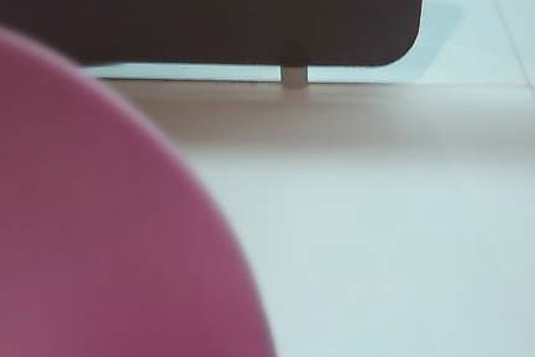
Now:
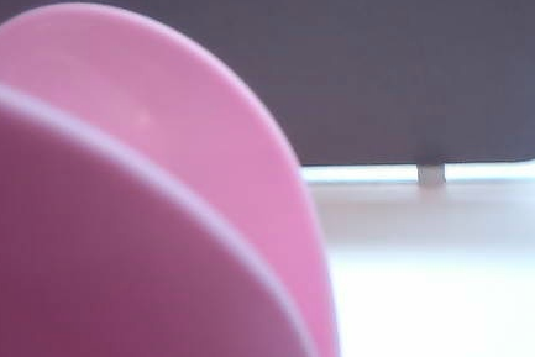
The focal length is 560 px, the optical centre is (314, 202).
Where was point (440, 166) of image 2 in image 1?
[303, 68]
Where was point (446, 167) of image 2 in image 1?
[309, 69]
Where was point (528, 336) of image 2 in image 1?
[357, 226]
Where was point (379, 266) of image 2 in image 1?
[233, 165]
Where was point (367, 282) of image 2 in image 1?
[219, 180]
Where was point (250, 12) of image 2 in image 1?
out of view
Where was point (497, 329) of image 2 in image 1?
[331, 220]
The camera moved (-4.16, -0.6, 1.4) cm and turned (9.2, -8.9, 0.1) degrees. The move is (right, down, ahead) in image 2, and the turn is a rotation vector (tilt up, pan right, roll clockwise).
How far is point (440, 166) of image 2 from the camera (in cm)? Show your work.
In image 1: (303, 68)
Lens distortion: small
Corrected for the turn = (303, 68) rotated by (-9.2, 8.9, -0.1) degrees = (390, 160)
Disparity in x = 390 − 440 = -50 px
Pixels from centre = 390 − 314 = 76 px
Depth = (focal length × move right − pixels from centre × move ahead) ÷ disparity = (560 × (-4.16) − 76 × 1.4) ÷ (-50) = (-2329.6 − 106.4) ÷ (-50) = -2436 ÷ (-50) = 48.7 cm
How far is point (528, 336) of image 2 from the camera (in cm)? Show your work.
In image 1: (357, 226)
Lens distortion: small
Corrected for the turn = (357, 226) rotated by (-9.2, 8.9, -0.1) degrees = (448, 319)
Disparity in x = 448 − 528 = -80 px
Pixels from centre = 448 − 314 = 134 px
Depth = (focal length × move right − pixels from centre × move ahead) ÷ disparity = (560 × (-4.16) − 134 × 1.4) ÷ (-80) = (-2329.6 − 187.6) ÷ (-80) = -2517.2 ÷ (-80) = 31.5 cm
